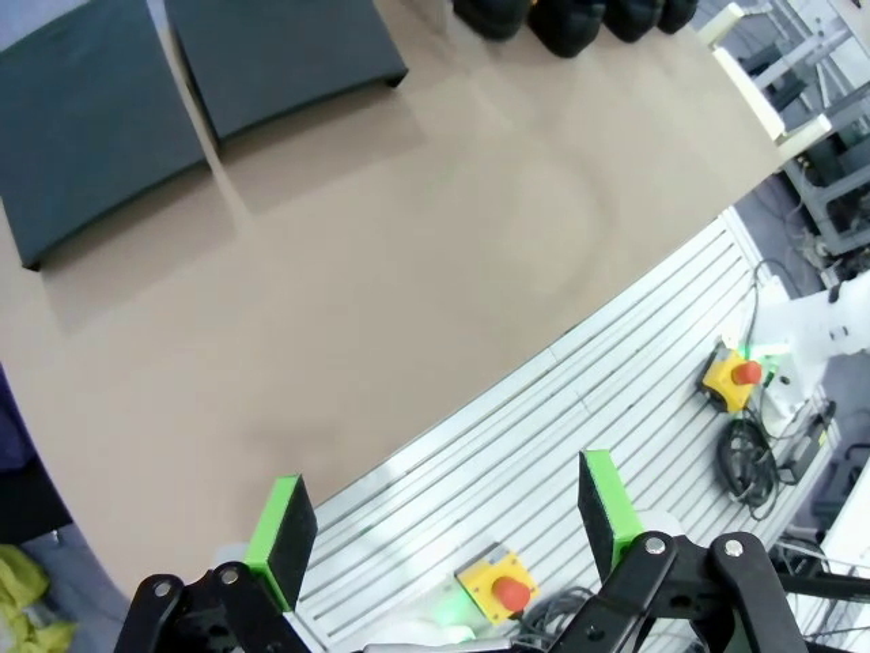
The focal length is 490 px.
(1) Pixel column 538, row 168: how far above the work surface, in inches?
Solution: 0.0in
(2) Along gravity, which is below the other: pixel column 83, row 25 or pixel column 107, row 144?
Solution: pixel column 107, row 144
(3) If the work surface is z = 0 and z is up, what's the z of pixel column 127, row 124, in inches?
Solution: 3.2in
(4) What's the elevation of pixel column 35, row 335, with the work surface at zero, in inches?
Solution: 0.0in
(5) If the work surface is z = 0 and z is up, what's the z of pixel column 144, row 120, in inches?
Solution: 3.1in
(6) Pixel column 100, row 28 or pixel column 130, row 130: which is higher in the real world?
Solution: pixel column 100, row 28
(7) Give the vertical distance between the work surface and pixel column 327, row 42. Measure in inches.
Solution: 3.0in
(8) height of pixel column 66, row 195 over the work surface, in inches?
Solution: 2.8in
